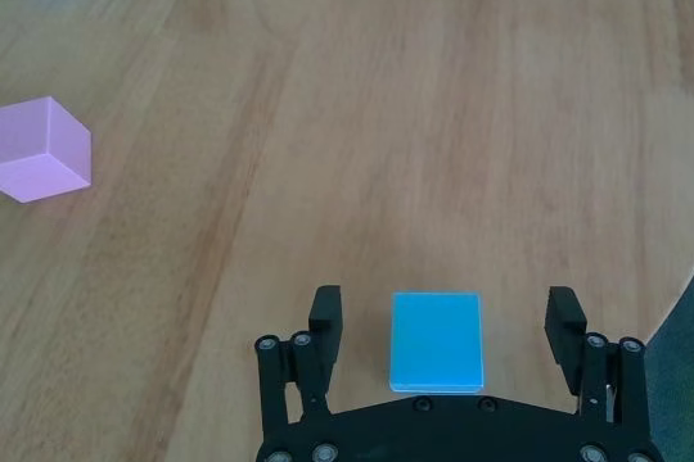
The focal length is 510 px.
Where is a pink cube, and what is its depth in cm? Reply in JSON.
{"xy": [46, 148], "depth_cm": 20.1}
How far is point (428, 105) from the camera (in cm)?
24.6
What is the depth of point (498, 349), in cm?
19.4
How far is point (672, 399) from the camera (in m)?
0.86
